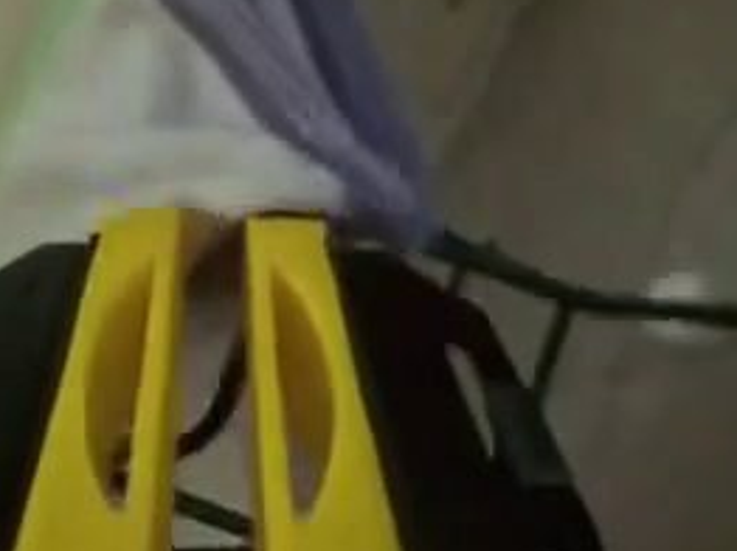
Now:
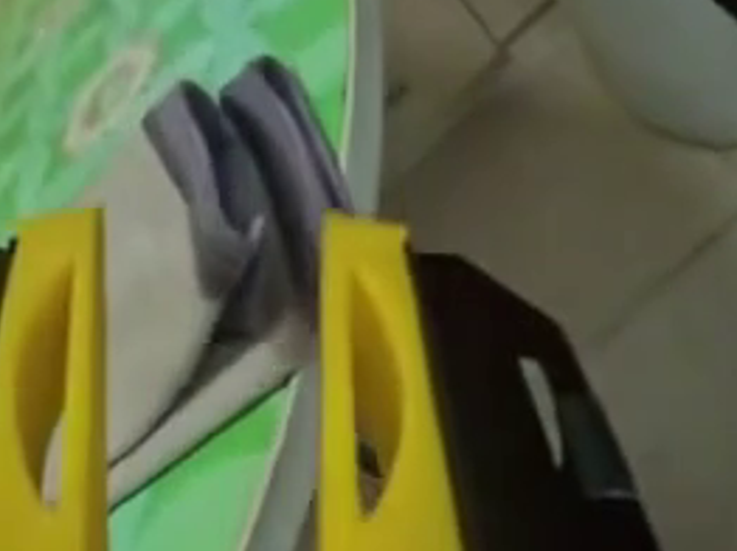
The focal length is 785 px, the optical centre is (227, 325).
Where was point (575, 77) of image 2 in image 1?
out of view
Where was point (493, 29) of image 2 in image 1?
out of view
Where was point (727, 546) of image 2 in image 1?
out of view
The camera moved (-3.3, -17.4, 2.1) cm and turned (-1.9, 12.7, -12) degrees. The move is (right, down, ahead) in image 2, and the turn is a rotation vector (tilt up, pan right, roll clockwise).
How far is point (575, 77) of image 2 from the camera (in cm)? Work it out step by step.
Same point in image 1: out of view, so can't triangulate
Depth: about 114.5 cm
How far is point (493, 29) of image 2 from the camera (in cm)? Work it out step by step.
Same point in image 1: out of view, so can't triangulate
Depth: about 118.7 cm
